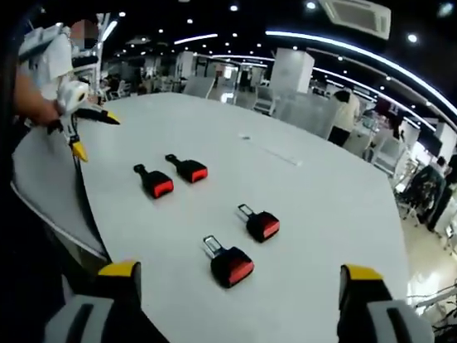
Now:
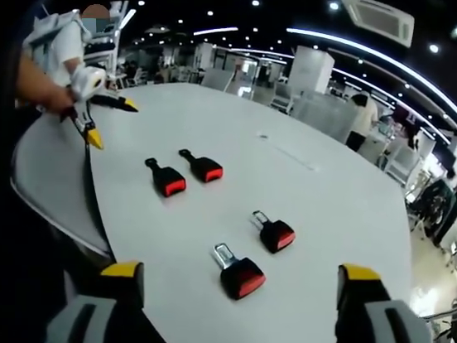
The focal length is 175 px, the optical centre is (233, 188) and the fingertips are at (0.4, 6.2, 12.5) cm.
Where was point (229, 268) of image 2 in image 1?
[218, 258]
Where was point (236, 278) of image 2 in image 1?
[226, 266]
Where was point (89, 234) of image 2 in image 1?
[86, 236]
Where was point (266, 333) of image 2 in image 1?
[261, 320]
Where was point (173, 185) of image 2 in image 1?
[161, 187]
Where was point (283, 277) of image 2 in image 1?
[272, 264]
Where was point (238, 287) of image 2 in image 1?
[228, 274]
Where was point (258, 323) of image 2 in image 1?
[252, 310]
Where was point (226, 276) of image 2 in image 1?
[216, 265]
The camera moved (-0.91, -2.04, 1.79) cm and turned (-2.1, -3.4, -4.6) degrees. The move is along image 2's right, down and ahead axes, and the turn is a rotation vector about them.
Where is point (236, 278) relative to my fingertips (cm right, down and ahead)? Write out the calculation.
In image 1: (226, 266)
Lens distortion: too large to triangulate
Depth by eye ≈ 20.5 cm
Right of the camera ≈ 0.5 cm
Down from the camera ≈ 11.5 cm
Offset = (right, down, depth) − fingertips = (0.5, 11.5, 20.5) − (0.4, 6.2, 12.5) = (0.1, 5.3, 8.0) cm
Is that point where the fingertips would close? no
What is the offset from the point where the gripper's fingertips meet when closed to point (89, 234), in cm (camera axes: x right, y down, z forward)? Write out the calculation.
In image 1: (86, 236)
Lens distortion: too large to triangulate
Depth by eye ≈ 20.6 cm
Right of the camera ≈ -23.3 cm
Down from the camera ≈ 7.4 cm
Offset = (right, down, depth) − fingertips = (-23.3, 7.4, 20.6) − (0.4, 6.2, 12.5) = (-23.7, 1.2, 8.1) cm
Is that point where the fingertips would close? no
